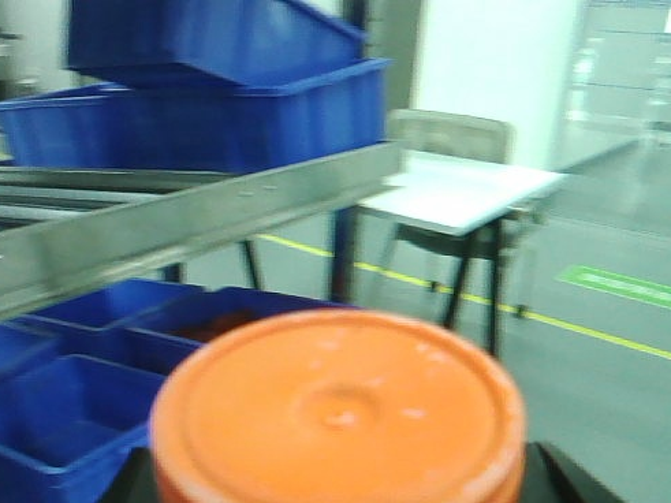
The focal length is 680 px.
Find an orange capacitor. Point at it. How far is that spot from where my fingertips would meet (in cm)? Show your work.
Where the fingertips would meet: at (331, 474), depth ≈ 12.0 cm
Orange capacitor: at (339, 466), depth ≈ 7.7 cm
Ahead = object depth - fingertip depth = 7.7 - 12.0 = -4.3 cm
Right of the fingertips ≈ 0.1 cm
Down from the fingertips ≈ -1.2 cm
Straight-line distance = √(ahead² + right² + down²) = √((-4.3)² + 0.1² + (-1.2)²) = 4.5 cm
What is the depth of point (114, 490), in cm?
10.6
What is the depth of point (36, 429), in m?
1.434
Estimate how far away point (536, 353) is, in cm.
395.2
